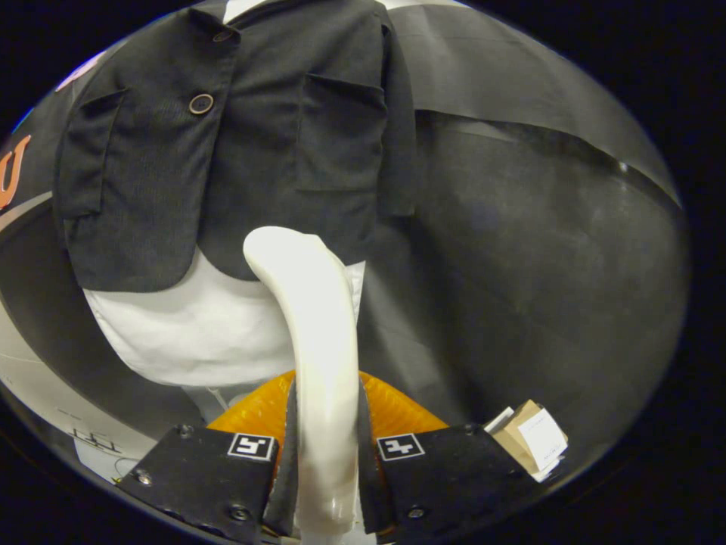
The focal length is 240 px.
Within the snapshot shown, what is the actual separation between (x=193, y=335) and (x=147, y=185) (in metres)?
0.171

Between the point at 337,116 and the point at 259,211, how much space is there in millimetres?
119

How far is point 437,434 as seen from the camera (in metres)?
0.066

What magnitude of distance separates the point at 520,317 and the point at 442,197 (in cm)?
31.8

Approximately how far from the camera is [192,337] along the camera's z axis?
19.3cm

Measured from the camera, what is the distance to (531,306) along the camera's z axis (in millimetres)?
369

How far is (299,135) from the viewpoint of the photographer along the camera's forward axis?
0.165 metres

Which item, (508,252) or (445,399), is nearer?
(508,252)

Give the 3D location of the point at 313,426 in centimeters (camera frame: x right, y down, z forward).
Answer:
(-2.1, 8.3, 9.1)

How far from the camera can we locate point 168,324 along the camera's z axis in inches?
7.06

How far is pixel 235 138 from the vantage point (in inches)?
5.64

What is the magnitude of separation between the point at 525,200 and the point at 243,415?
488 millimetres

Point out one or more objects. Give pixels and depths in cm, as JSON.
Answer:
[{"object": "hanging jacket", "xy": [235, 144], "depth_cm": 14.6}]

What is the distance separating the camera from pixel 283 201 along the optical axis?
18.9 centimetres

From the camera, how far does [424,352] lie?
591 mm

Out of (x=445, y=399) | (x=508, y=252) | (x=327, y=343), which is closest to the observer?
(x=327, y=343)

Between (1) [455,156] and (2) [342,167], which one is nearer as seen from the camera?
(2) [342,167]

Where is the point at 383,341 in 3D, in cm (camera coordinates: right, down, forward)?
(6.3, 22.1, 66.6)
